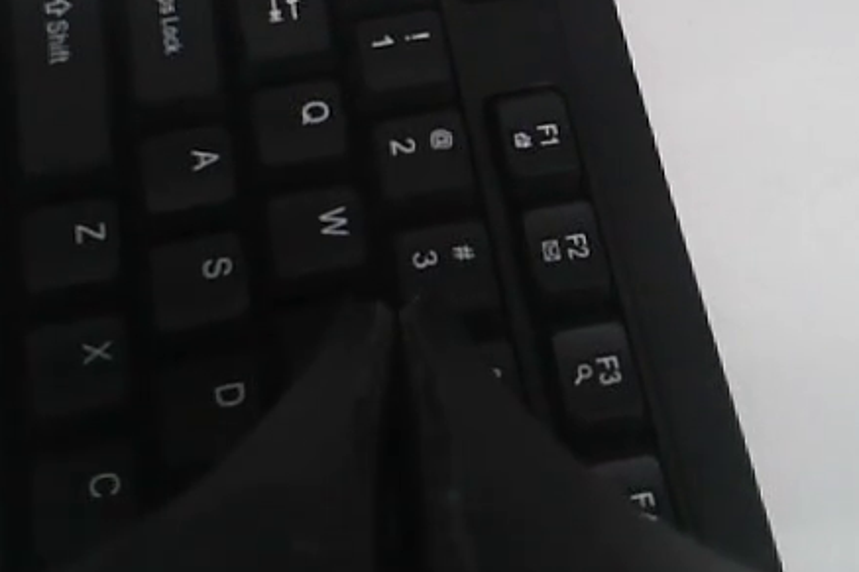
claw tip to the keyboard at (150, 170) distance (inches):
2.4
